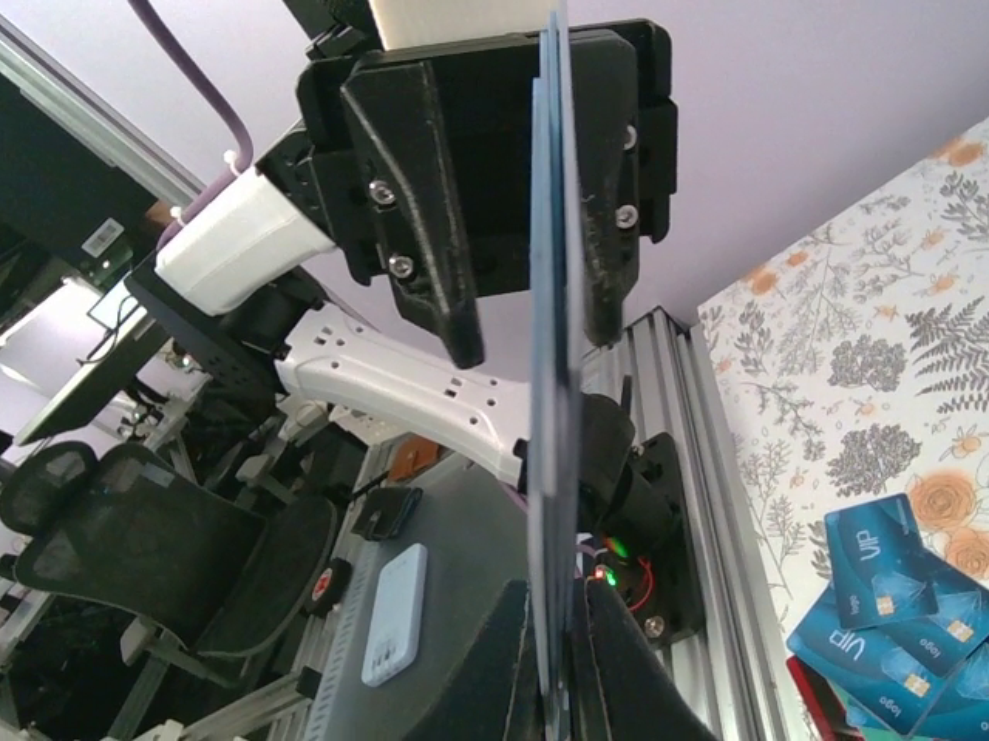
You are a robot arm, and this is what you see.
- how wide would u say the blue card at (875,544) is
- 54 mm.
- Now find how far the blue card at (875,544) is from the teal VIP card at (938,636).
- 69 mm.
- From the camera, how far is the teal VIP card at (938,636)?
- 351 mm.
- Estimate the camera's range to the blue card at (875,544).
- 410 mm.
